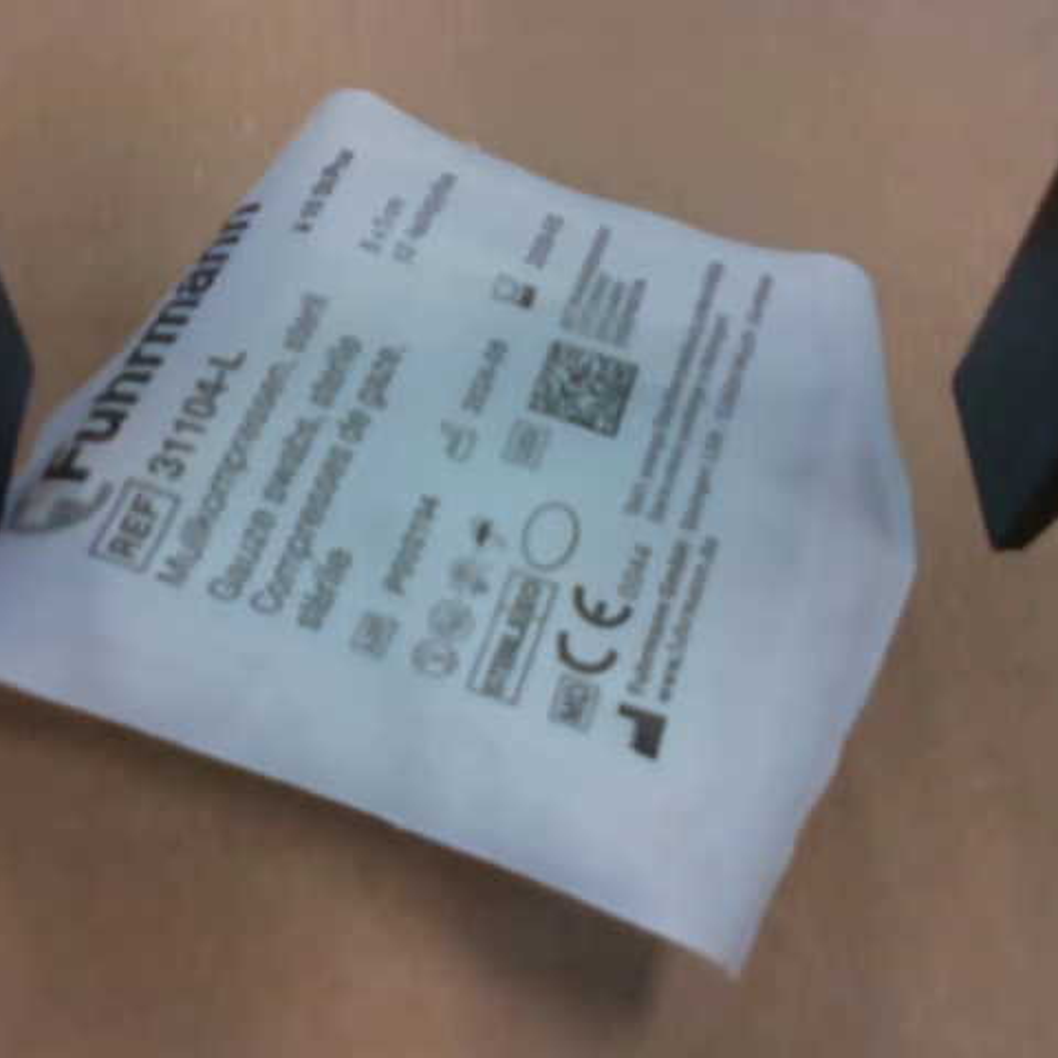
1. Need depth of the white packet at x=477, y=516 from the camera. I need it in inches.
It's about 4.5 inches away.
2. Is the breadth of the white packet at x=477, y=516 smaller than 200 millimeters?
yes
